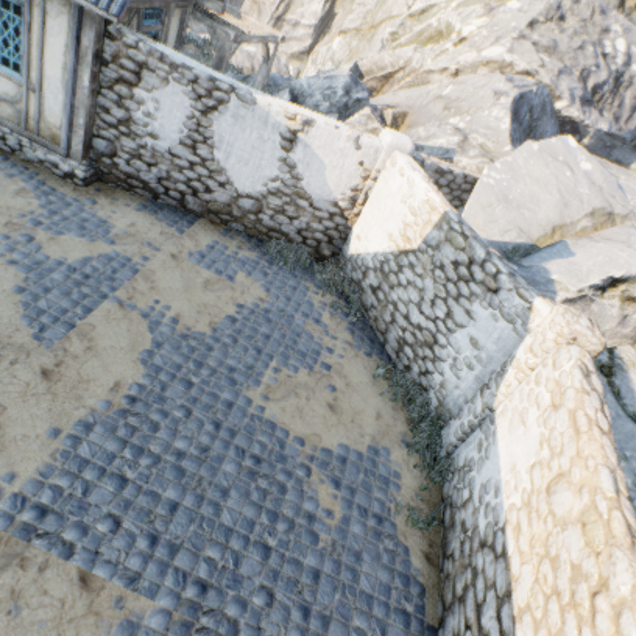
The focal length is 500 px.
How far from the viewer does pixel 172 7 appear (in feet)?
37.7

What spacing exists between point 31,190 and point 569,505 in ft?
34.5

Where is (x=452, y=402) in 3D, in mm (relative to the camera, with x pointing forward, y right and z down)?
(9046, 2435, 1579)

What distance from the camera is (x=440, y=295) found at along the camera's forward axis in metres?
9.51

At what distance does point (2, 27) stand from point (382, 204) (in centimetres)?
800

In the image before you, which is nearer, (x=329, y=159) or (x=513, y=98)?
(x=329, y=159)

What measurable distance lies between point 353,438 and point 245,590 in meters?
3.21

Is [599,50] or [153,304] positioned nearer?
[153,304]

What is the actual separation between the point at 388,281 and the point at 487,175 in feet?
11.6

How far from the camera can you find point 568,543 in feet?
16.1

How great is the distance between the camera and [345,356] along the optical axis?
989 cm

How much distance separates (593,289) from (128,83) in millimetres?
9294

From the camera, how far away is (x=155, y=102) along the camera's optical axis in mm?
10250

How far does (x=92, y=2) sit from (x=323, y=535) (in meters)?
9.21

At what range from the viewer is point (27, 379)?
6.58 m

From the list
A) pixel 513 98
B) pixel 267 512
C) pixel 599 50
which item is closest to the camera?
pixel 267 512

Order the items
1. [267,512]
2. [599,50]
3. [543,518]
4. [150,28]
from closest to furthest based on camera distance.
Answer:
[543,518], [267,512], [150,28], [599,50]

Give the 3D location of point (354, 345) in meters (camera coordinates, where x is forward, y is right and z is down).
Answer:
(10.32, 0.74, 0.61)

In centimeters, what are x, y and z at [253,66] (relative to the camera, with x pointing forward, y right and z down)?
(2290, -290, -1096)

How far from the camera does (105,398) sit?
22.5 ft

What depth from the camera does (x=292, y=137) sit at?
1080cm

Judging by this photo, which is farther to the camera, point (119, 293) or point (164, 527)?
point (119, 293)

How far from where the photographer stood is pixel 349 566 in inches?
251
